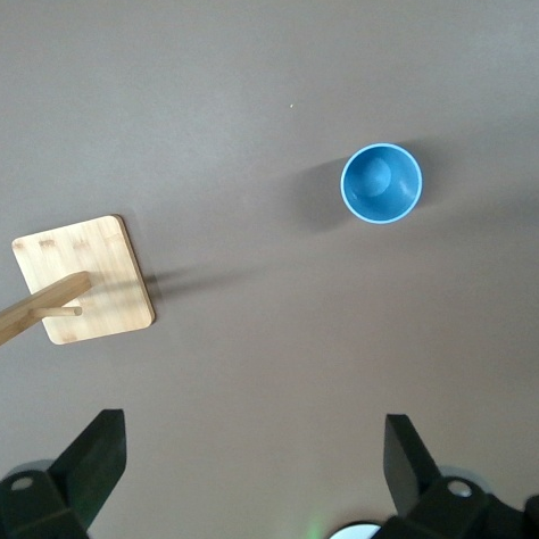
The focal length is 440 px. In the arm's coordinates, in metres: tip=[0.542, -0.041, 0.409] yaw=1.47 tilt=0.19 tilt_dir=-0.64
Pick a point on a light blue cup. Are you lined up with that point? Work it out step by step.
Light blue cup: pixel (382, 175)
Going straight down, the gripper lands at: (306, 241)
Gap right in the image: about 0.092 m
Gap up in the image: about 0.082 m
Image right, in the arm's axes = (cos(yaw), sin(yaw)) = (cos(1.47), sin(1.47)) = (0.101, 0.995)
Image up, in the arm's axes = (-sin(yaw), cos(yaw)) = (-0.995, 0.101)
Move = gap right * image right + gap up * image up = 0.092 * (0.101, 0.995) + 0.082 * (-0.995, 0.101) = (-0.072, 0.100) m
Goal = tip + move = (0.542, -0.041) + (-0.072, 0.100) = (0.470, 0.059) m
Distance to move = sqrt((-0.072)^2 + 0.100^2) = 0.123 m
Lined up (within 0.02 m)? 0.123 >= 0.02, so no
